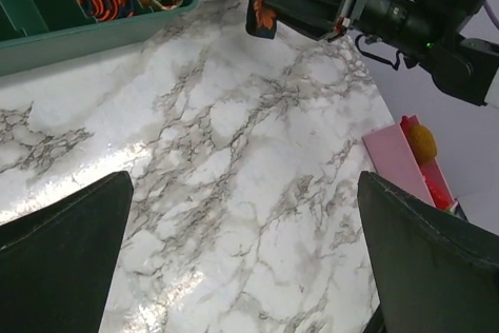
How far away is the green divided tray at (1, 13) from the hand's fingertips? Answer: Distance is 26.1 centimetres.
